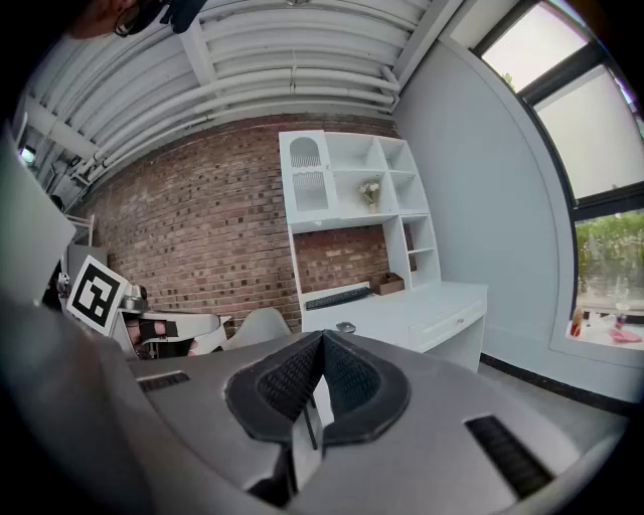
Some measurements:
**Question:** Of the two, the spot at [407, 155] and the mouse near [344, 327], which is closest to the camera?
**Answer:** Weighing the spot at [407, 155] against the mouse near [344, 327] for camera distance, the nearer is the mouse near [344, 327].

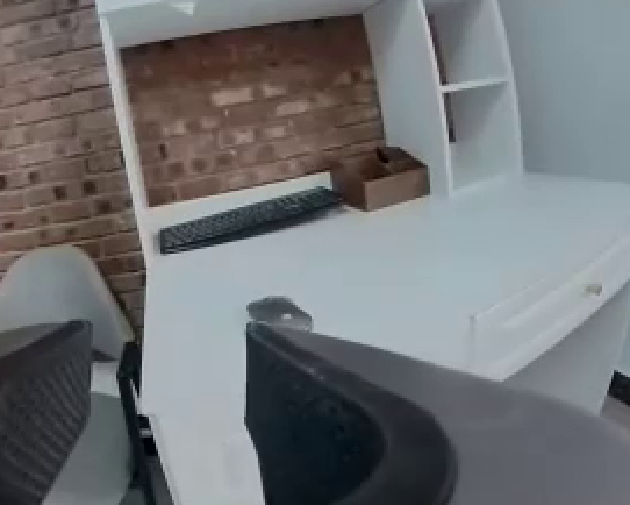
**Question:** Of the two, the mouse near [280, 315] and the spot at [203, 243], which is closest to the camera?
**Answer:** Weighing the mouse near [280, 315] against the spot at [203, 243] for camera distance, the nearer is the mouse near [280, 315].

